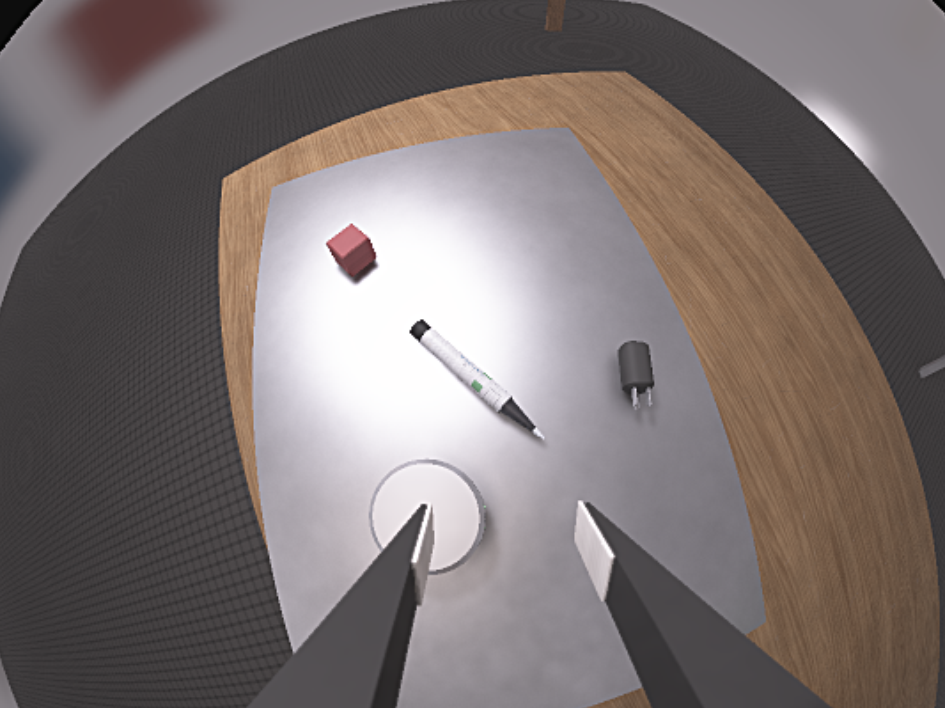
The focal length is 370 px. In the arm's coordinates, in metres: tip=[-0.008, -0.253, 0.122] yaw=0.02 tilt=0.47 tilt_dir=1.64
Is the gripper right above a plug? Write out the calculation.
Plug: pixel (635, 371)
Going straight down, the gripper lands at: (496, 515)
Error right in the picture: about 0.116 m
Error up in the picture: about 0.111 m
Picture right, in the arm's axes = (cos(yaw), sin(yaw)) = (cos(0.02), sin(0.02)) = (1.000, 0.020)
Picture up, in the arm's axes = (-sin(yaw), cos(yaw)) = (-0.020, 1.000)
Move = error right * picture right + error up * picture up = 0.116 * (1.000, 0.020) + 0.111 * (-0.020, 1.000) = (0.114, 0.113) m
Target = tip + move = (-0.008, -0.253) + (0.114, 0.113) = (0.106, -0.140) m
Distance to move = sqrt(0.114^2 + 0.113^2) = 0.161 m
Lined up (within 0.02 m)? 0.161 >= 0.02, so no
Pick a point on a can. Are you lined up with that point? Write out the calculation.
Can: pixel (449, 510)
Going straight down, the gripper lands at: (496, 515)
Error right in the picture: about -0.033 m
Error up in the picture: about 0.004 m
Picture right, in the arm's axes = (cos(yaw), sin(yaw)) = (cos(0.02), sin(0.02)) = (1.000, 0.020)
Picture up, in the arm's axes = (-sin(yaw), cos(yaw)) = (-0.020, 1.000)
Move = error right * picture right + error up * picture up = -0.033 * (1.000, 0.020) + 0.004 * (-0.020, 1.000) = (-0.033, 0.003) m
Target = tip + move = (-0.008, -0.253) + (-0.033, 0.003) = (-0.041, -0.250) m
Distance to move = sqrt((-0.033)^2 + 0.003^2) = 0.033 m
Lined up (within 0.02 m)? 0.033 >= 0.02, so no
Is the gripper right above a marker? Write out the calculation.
Marker: pixel (470, 373)
Going straight down, the gripper lands at: (496, 515)
Error right in the picture: about -0.020 m
Error up in the picture: about 0.112 m
Picture right, in the arm's axes = (cos(yaw), sin(yaw)) = (cos(0.02), sin(0.02)) = (1.000, 0.020)
Picture up, in the arm's axes = (-sin(yaw), cos(yaw)) = (-0.020, 1.000)
Move = error right * picture right + error up * picture up = -0.020 * (1.000, 0.020) + 0.112 * (-0.020, 1.000) = (-0.022, 0.112) m
Target = tip + move = (-0.008, -0.253) + (-0.022, 0.112) = (-0.030, -0.141) m
Distance to move = sqrt((-0.022)^2 + 0.112^2) = 0.114 m
Lined up (within 0.02 m)? 0.114 >= 0.02, so no
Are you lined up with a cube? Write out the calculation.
Cube: pixel (351, 249)
Going straight down, the gripper lands at: (496, 515)
Error right in the picture: about -0.135 m
Error up in the picture: about 0.235 m
Picture right, in the arm's axes = (cos(yaw), sin(yaw)) = (cos(0.02), sin(0.02)) = (1.000, 0.020)
Picture up, in the arm's axes = (-sin(yaw), cos(yaw)) = (-0.020, 1.000)
Move = error right * picture right + error up * picture up = -0.135 * (1.000, 0.020) + 0.235 * (-0.020, 1.000) = (-0.140, 0.232) m
Target = tip + move = (-0.008, -0.253) + (-0.140, 0.232) = (-0.148, -0.021) m
Distance to move = sqrt((-0.140)^2 + 0.232^2) = 0.271 m
Lined up (within 0.02 m)? 0.271 >= 0.02, so no
